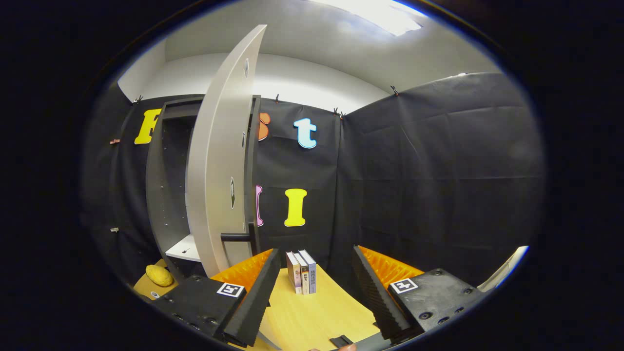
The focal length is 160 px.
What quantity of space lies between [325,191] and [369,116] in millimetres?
668

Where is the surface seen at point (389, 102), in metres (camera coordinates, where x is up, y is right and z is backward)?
(0.529, 0.467, -0.761)

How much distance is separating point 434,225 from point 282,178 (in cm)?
91.6

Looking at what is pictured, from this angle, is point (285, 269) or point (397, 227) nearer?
point (397, 227)

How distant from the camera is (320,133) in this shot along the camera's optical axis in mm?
1122

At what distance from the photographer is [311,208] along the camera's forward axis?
3.539ft

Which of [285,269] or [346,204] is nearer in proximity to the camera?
[285,269]

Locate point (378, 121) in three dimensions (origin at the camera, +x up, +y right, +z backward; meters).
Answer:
(0.405, 0.409, -0.845)

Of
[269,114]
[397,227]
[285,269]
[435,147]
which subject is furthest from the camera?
[269,114]

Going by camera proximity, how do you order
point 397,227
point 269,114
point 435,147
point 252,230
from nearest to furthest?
1. point 252,230
2. point 435,147
3. point 397,227
4. point 269,114

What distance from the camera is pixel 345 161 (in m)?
1.099

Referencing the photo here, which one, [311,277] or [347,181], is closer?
[311,277]

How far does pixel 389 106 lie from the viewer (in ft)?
2.506

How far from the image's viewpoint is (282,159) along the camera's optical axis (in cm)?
100.9

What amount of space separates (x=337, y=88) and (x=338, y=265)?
5.859 ft

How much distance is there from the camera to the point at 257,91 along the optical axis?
3.211 feet

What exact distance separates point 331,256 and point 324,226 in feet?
0.991

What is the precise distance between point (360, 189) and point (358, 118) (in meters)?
0.575

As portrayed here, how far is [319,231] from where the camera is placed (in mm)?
1094

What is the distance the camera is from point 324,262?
42.90 inches

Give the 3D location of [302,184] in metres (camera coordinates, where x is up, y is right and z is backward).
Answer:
(-0.039, -0.070, -1.058)

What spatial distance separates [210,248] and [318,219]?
1040 millimetres

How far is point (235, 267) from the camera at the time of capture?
9.4 centimetres
